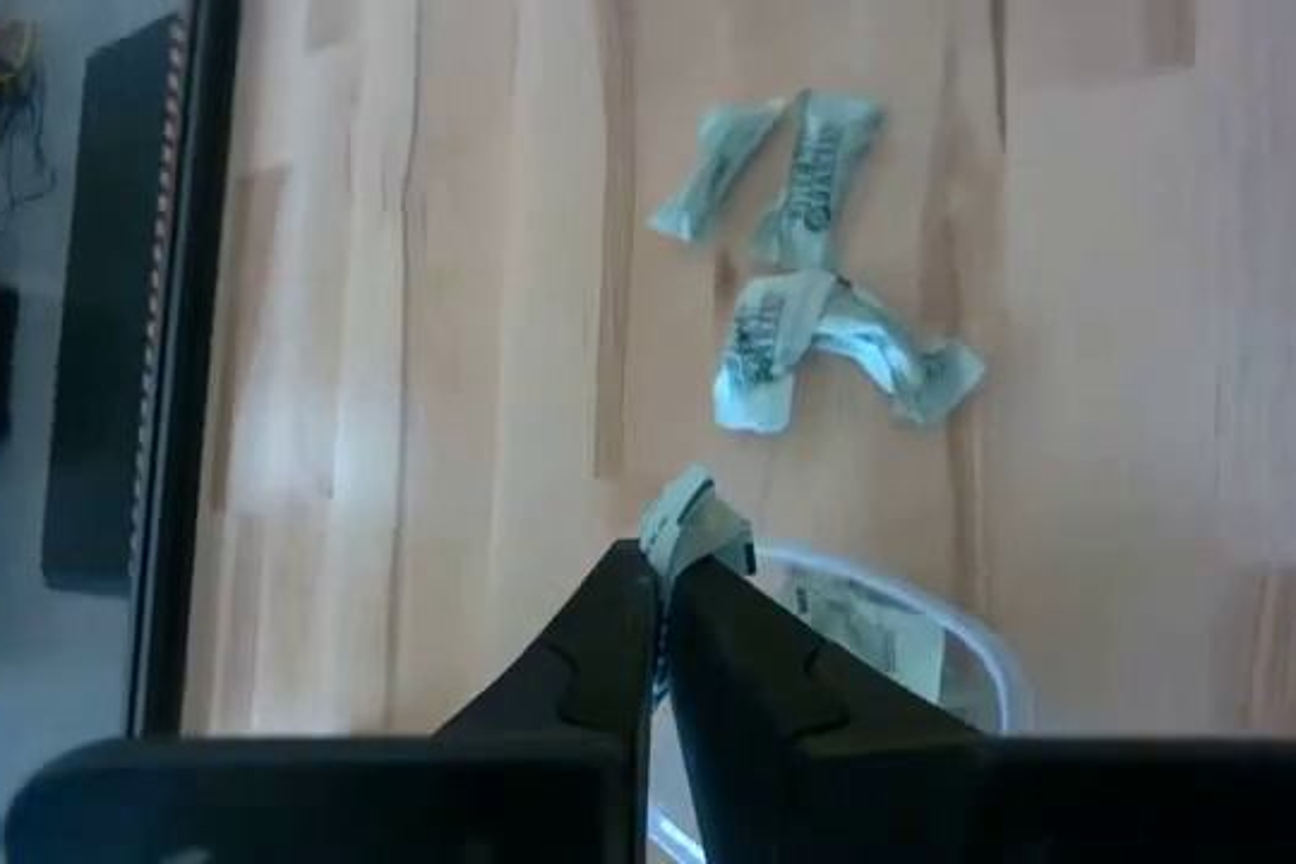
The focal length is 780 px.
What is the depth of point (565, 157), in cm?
29.7
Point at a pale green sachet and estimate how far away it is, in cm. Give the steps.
Location: (838, 118)
Opposite edges: (792, 267), (842, 94)
Size in the image = √((842 - 792)² + (267 - 94)²) = 180 px
Real size ≈ 5.5 cm
Depth = focal length · real size / size in the image = 780 · 5.5 / 180 = 23.8 cm
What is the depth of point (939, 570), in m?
0.219
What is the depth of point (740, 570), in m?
0.104
